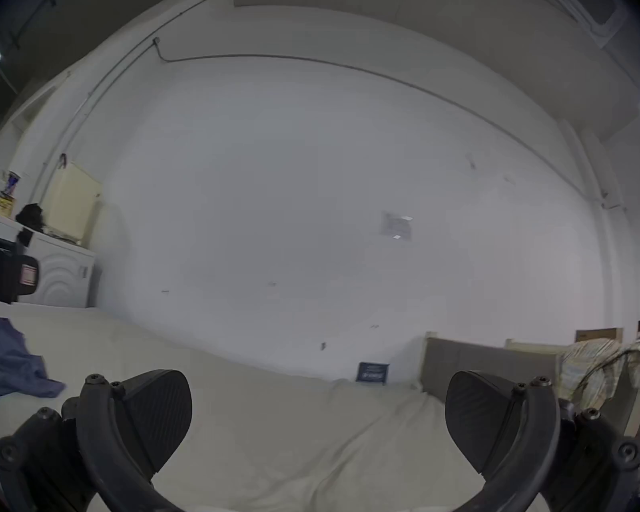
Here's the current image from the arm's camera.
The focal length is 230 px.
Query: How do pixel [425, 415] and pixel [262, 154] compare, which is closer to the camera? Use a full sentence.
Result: Of the two, pixel [425, 415] and pixel [262, 154], the one nearest the camera is pixel [425, 415].
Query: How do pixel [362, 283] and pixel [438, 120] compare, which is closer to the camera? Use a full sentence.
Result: Of the two, pixel [362, 283] and pixel [438, 120], the one nearest the camera is pixel [362, 283].
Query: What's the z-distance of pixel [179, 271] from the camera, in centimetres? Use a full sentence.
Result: From where the picture was taken, pixel [179, 271] is about 119.5cm away.
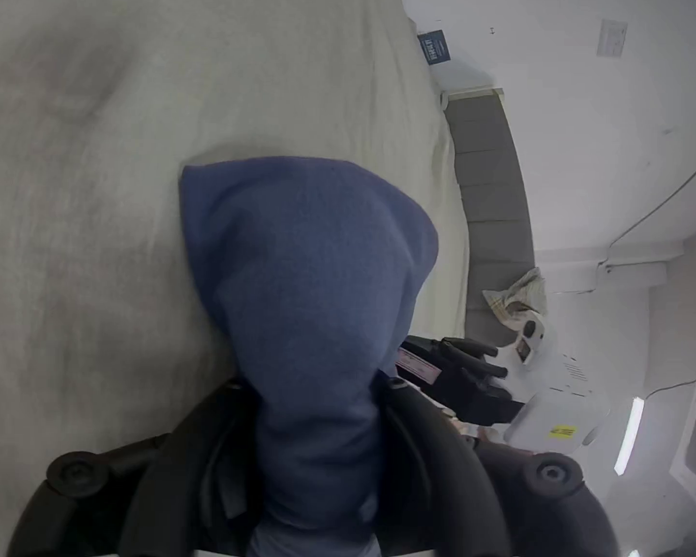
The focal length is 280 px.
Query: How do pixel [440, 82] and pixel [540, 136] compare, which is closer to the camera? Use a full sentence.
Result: Of the two, pixel [440, 82] and pixel [540, 136], the one nearest the camera is pixel [440, 82].
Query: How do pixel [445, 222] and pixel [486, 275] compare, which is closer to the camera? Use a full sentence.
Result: Of the two, pixel [445, 222] and pixel [486, 275], the one nearest the camera is pixel [445, 222].
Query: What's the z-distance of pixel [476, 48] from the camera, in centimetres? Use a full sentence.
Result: From where the picture was taken, pixel [476, 48] is about 82.6cm away.
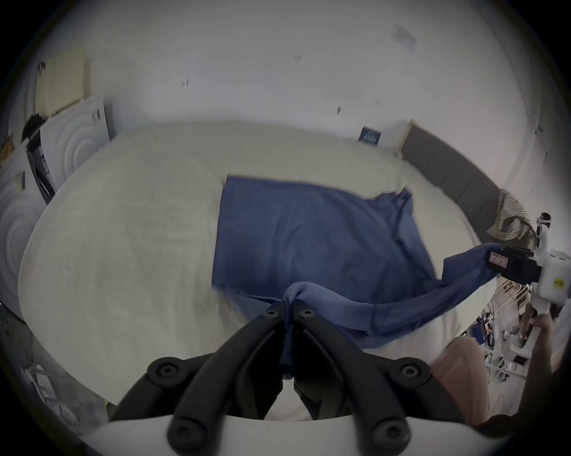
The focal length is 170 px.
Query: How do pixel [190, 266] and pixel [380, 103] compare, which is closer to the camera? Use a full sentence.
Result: Of the two, pixel [190, 266] and pixel [380, 103], the one nearest the camera is pixel [190, 266].
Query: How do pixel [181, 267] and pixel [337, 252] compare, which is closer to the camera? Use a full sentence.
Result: Of the two, pixel [181, 267] and pixel [337, 252], the one nearest the camera is pixel [181, 267].
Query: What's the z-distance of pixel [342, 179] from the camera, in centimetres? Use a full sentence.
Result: From where the picture was taken, pixel [342, 179] is about 51.7cm away.
